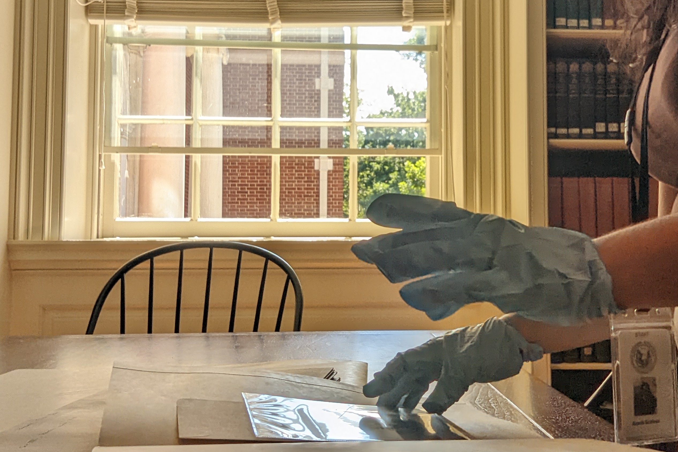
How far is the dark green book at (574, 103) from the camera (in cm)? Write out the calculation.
Edge pixels: (574, 60), (573, 137)
Real span ≈ 28.6 cm
Span in the image = √((574 − 573)² + (137 − 60)²) = 77 px
Focal length ≈ 730 px
Depth = focal length × real span ÷ span in the image = 730 × 28.6 ÷ 77 = 271.1 cm
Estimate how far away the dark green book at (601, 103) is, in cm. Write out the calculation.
Edge pixels: (601, 60), (600, 138)
Real span ≈ 28.7 cm
Span in the image = √((601 − 600)² + (138 − 60)²) = 78 px
Depth = focal length × real span ÷ span in the image = 730 × 28.7 ÷ 78 = 268.6 cm
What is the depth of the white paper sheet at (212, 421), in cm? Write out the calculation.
Edge pixels: (177, 422), (250, 421)
Real span ≈ 6.8 cm
Span in the image = √((250 − 177)² + (422 − 421)²) = 73 px
Depth = focal length × real span ÷ span in the image = 730 × 6.8 ÷ 73 = 68.0 cm
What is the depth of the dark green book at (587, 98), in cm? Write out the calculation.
Edge pixels: (587, 60), (587, 138)
Real span ≈ 28.6 cm
Span in the image = 138 − 60 = 78 px
Depth = focal length × real span ÷ span in the image = 730 × 28.6 ÷ 78 = 267.7 cm
